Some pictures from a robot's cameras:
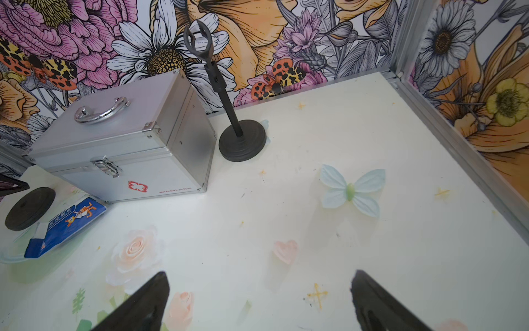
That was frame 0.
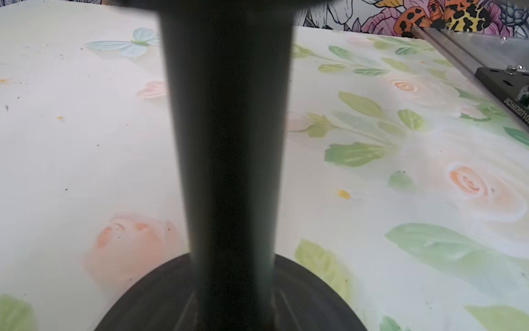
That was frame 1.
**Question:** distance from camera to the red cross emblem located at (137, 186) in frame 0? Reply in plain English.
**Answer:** 366mm or so.

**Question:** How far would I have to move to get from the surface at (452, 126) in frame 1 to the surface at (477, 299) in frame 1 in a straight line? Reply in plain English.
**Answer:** About 175mm, straight-line.

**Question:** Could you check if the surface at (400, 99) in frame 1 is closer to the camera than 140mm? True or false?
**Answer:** False

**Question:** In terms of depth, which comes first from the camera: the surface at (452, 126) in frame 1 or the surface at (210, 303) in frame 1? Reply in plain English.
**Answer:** The surface at (210, 303) in frame 1 is closer.

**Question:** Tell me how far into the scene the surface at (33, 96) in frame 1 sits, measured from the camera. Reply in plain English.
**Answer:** The depth is 265mm.

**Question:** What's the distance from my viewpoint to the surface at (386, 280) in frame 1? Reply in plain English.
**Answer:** Approximately 163mm.

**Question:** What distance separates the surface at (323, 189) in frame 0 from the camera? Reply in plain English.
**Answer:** Estimated at 322mm.

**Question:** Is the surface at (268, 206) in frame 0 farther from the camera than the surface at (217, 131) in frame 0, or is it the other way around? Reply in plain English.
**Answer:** The surface at (217, 131) in frame 0 is the more distant one.

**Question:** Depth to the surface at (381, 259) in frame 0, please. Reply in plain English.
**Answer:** Estimated at 247mm.

